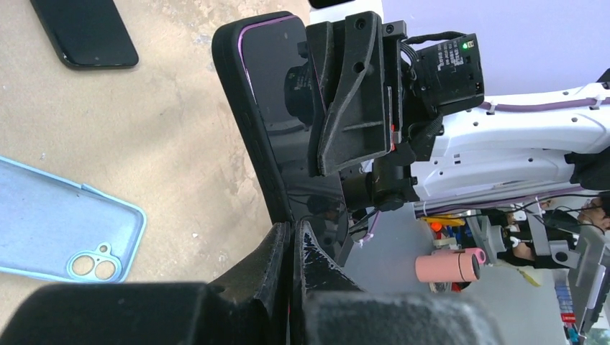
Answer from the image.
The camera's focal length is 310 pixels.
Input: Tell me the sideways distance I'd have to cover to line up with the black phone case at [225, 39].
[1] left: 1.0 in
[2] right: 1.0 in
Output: 1
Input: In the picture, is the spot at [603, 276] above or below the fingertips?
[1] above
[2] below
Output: 2
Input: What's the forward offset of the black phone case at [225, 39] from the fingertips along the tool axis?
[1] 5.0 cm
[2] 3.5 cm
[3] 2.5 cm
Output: 2
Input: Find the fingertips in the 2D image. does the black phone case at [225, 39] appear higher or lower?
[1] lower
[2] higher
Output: 2
